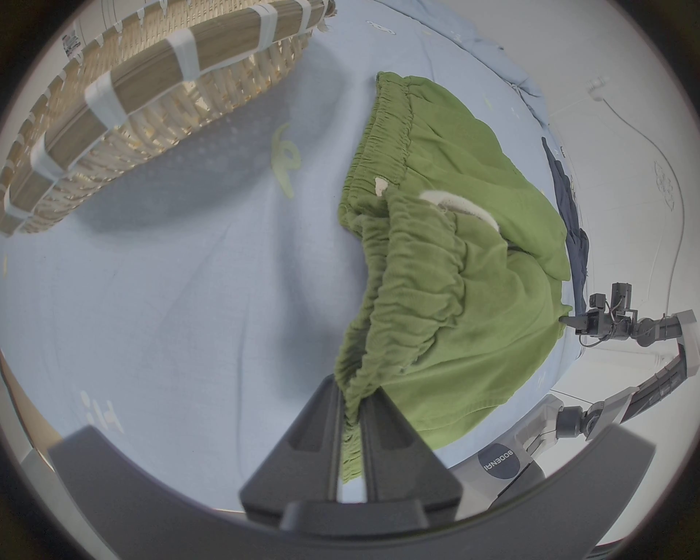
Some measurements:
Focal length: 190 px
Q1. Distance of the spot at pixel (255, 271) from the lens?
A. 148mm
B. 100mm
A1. B. 100mm

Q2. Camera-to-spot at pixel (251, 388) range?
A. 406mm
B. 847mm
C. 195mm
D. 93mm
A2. D. 93mm

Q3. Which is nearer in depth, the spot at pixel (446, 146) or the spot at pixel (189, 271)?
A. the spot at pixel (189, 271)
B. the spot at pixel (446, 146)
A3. A. the spot at pixel (189, 271)

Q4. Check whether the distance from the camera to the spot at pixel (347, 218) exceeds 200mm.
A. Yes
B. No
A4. B. No

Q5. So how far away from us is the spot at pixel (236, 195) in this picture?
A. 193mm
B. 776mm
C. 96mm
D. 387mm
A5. C. 96mm

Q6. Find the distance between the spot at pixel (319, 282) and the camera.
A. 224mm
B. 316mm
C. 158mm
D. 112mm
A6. D. 112mm

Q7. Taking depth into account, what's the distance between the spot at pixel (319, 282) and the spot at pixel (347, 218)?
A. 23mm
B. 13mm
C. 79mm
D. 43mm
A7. D. 43mm

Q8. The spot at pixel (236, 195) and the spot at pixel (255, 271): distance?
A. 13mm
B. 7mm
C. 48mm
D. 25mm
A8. C. 48mm

